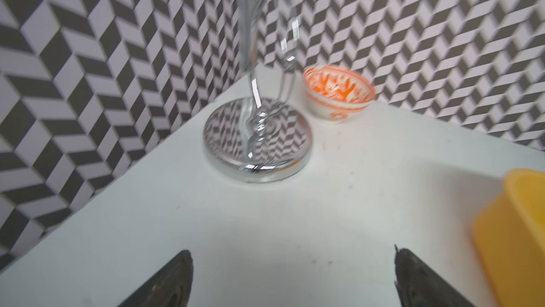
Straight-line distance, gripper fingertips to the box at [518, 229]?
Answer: 8 in
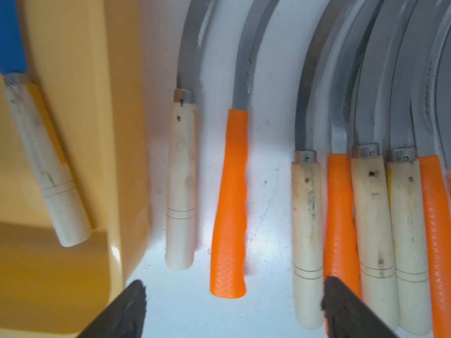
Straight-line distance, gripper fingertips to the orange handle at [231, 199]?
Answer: 3 in
